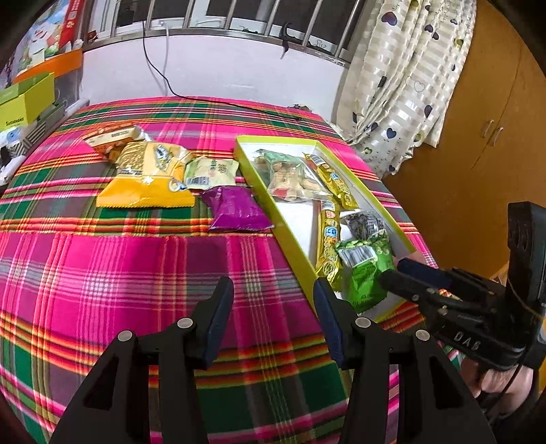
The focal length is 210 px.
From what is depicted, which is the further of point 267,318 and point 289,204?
point 289,204

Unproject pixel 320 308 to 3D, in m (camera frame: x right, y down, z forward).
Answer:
(0.026, 0.042, 0.103)

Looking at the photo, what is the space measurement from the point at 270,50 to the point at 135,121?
52.5 centimetres

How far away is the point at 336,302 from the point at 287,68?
0.79 meters

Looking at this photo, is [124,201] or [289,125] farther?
[289,125]

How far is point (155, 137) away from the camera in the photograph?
0.961 feet

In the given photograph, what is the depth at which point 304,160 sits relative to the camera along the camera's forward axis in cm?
33.1

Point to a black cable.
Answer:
(239,106)

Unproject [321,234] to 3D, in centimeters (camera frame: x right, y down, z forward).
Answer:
(5.1, 0.5, 20.9)

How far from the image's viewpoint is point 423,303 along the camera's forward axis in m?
0.12

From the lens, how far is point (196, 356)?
0.204 ft

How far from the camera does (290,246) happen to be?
18.7 centimetres

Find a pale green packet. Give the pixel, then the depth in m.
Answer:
(212, 170), 0.234 m

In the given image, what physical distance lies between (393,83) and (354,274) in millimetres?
809

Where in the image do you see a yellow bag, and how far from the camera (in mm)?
(146,180), 171 mm

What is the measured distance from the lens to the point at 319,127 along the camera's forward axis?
51.1 cm

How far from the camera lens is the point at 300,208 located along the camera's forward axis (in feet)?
0.82

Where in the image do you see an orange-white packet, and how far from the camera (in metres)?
[113, 139], 0.172 metres

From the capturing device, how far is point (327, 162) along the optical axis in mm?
326

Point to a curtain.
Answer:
(409, 68)

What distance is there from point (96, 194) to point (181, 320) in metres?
0.23

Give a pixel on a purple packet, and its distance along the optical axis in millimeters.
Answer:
[235, 208], 190 millimeters

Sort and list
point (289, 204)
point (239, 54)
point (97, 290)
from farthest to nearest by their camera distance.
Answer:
point (239, 54) > point (289, 204) > point (97, 290)
